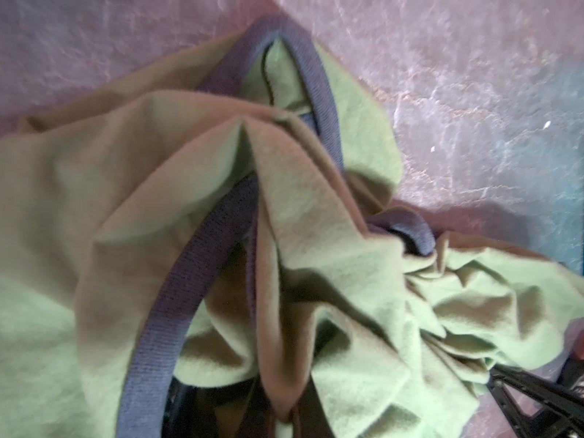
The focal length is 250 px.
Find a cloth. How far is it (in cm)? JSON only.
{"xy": [70, 212], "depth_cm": 9.5}
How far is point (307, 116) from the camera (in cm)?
13.1
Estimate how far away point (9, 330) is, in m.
0.095
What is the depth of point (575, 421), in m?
0.213
